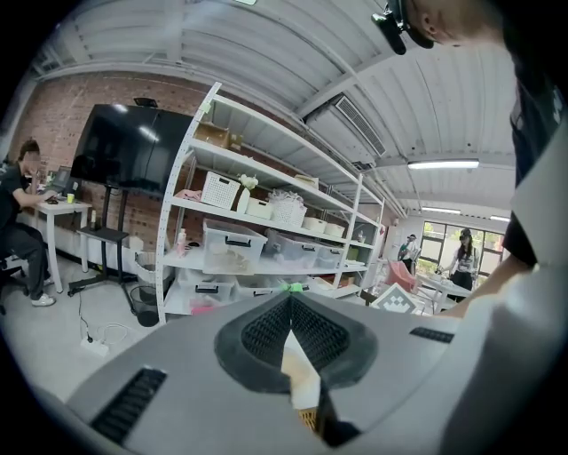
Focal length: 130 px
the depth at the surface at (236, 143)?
Maybe 0.995 meters.

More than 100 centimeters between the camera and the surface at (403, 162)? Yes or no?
Yes

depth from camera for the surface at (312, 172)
Looks like 1.891 meters.

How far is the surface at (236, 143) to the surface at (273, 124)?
About 0.357 meters apart.

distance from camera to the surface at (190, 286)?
Its depth is about 0.797 meters.

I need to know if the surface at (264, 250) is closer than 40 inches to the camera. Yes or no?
No

